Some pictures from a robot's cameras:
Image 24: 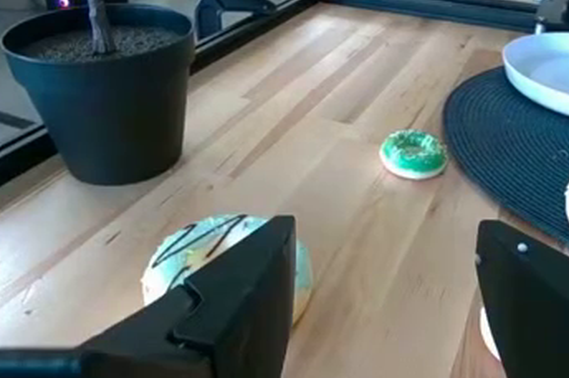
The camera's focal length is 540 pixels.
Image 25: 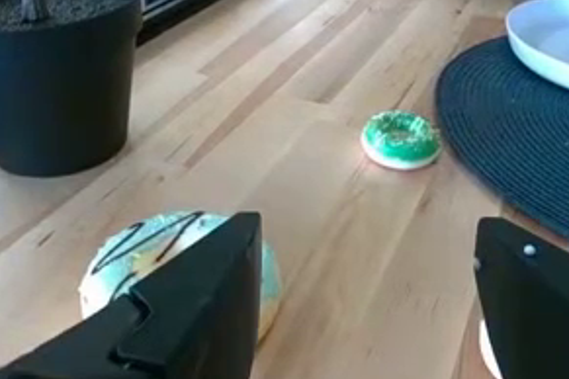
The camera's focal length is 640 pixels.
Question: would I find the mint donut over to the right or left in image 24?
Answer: right

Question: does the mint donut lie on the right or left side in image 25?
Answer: right

